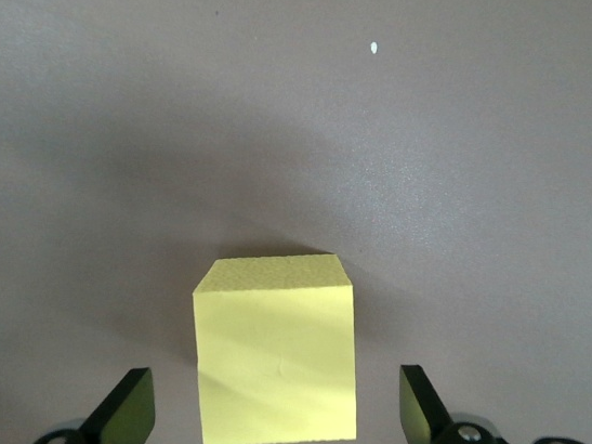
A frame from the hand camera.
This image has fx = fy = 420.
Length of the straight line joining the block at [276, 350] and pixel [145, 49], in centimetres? Roughly 14.9 centimetres in a straight line.
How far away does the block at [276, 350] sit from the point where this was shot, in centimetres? Its depth is about 15.7 centimetres.
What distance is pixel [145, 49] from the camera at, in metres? Approximately 0.196 metres.
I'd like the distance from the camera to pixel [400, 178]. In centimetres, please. Estimated at 20.6 centimetres.
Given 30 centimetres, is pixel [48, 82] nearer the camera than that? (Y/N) Y
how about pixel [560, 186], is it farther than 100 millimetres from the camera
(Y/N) Y
